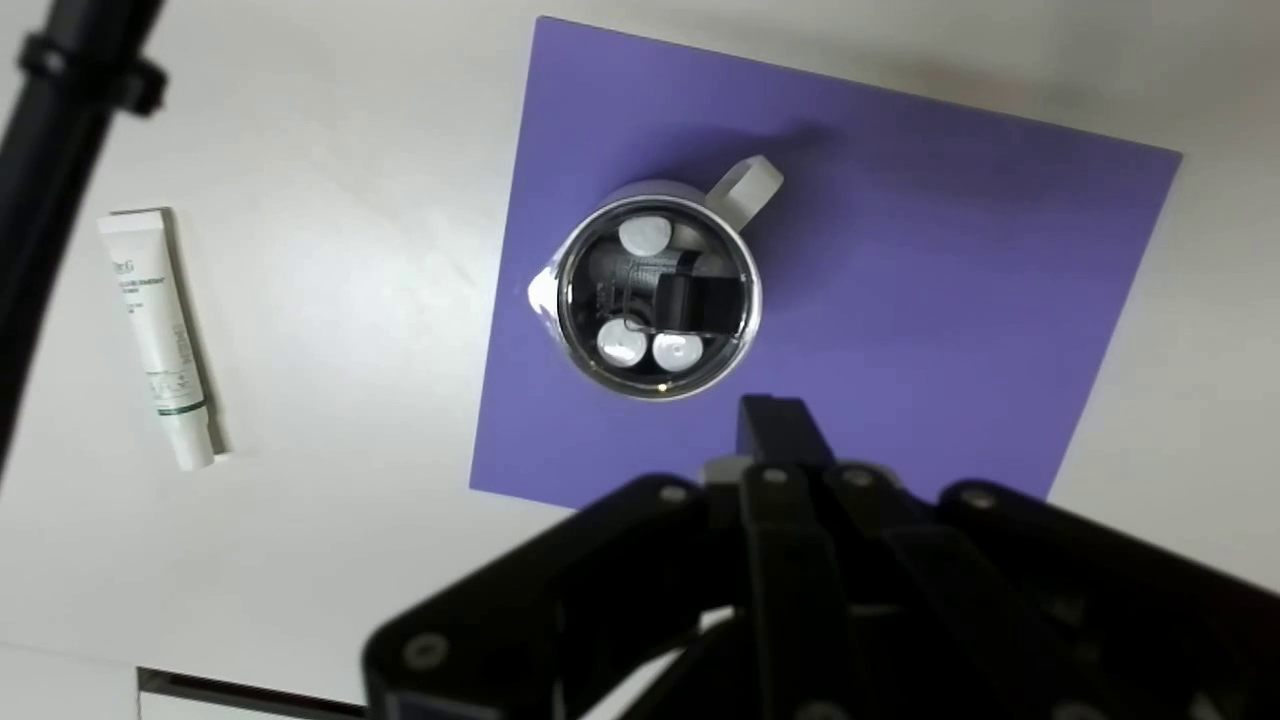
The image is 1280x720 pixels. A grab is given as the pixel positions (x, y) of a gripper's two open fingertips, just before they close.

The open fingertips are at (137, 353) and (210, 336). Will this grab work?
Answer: Yes

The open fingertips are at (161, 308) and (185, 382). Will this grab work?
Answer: No

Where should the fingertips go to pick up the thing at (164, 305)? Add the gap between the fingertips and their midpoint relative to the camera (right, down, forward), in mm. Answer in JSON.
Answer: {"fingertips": [[130, 362], [220, 334]], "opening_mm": 57, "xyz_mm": [-260, -9, 408]}

